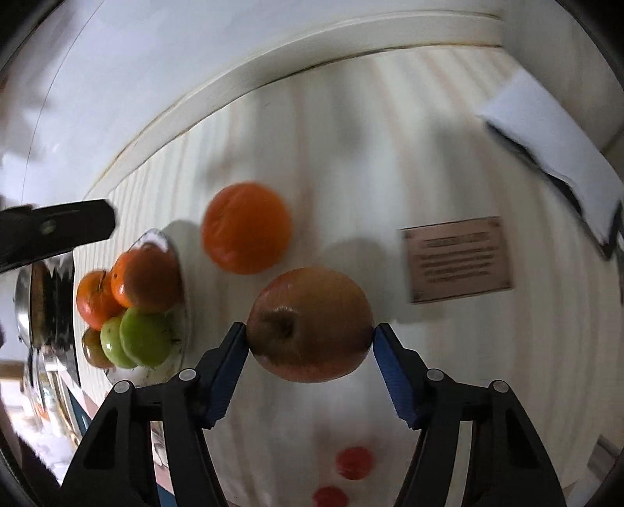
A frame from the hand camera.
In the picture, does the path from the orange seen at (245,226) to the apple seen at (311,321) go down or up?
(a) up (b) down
(b) down
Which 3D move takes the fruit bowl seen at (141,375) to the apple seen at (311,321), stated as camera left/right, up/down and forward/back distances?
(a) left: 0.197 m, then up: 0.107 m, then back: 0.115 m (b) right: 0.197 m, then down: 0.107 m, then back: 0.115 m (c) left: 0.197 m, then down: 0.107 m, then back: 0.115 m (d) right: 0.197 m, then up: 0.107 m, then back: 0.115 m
(d) right: 0.197 m, then up: 0.107 m, then back: 0.115 m
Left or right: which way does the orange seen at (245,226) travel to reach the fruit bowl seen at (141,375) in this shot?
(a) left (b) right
(a) left
